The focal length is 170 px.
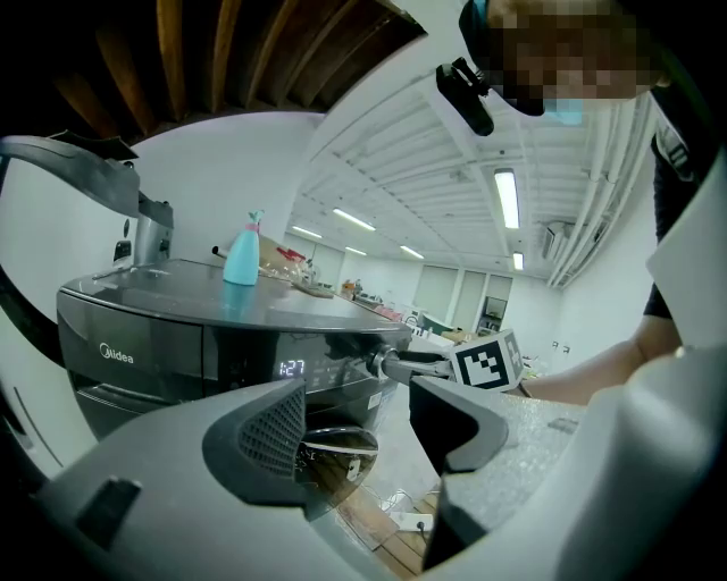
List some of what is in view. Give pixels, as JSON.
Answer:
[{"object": "dial", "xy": [377, 363]}]

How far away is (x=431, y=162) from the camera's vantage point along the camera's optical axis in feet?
6.014

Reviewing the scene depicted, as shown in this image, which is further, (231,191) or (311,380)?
(231,191)

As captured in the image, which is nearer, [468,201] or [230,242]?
[230,242]

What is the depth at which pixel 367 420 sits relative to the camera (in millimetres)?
326

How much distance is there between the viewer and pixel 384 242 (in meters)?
5.338

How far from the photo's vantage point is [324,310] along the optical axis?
0.338m

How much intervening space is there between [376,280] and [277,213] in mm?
4631

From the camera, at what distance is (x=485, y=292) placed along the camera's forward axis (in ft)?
14.792

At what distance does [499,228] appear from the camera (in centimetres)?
238.9

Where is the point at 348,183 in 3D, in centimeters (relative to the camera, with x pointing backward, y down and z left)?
(-286.8, -200.7, 26.1)

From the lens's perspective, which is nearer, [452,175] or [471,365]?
[471,365]

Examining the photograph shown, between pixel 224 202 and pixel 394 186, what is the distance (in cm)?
254.9

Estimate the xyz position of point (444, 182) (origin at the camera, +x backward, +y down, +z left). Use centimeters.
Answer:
(-210.9, -159.2, -120.4)

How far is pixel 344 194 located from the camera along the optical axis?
3360 millimetres

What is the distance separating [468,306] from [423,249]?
2285 mm

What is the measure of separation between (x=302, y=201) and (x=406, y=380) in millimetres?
4822

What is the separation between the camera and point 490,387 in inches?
5.83
